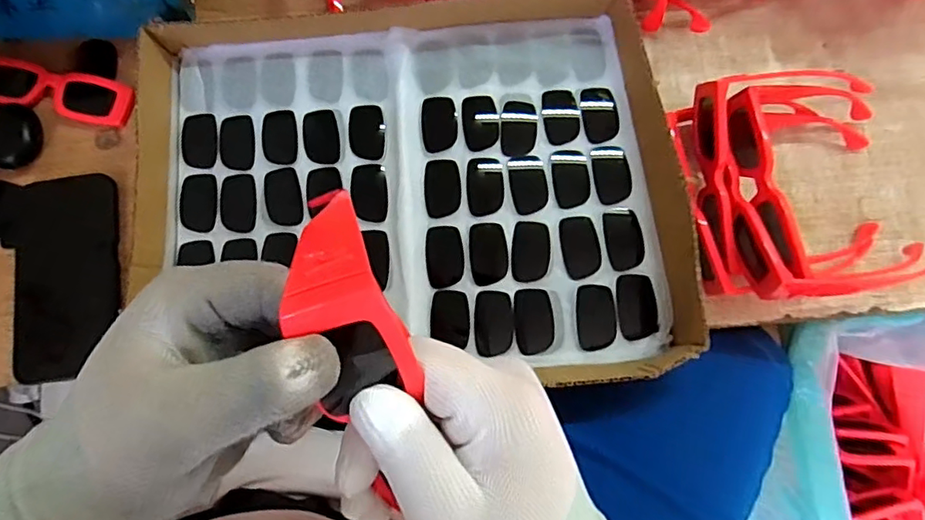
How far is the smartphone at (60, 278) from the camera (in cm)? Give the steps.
Edges: (72, 176), (67, 380)
True size parallel to the image plane ≈ 17.2 cm
Size in pixels = √((72 - 67)² + (380 - 176)²) = 204 px
Focal length ≈ 560 px
Distance from the camera = focal length × true size / size in pixels = 560 × 17.2 / 204 = 47.2 cm
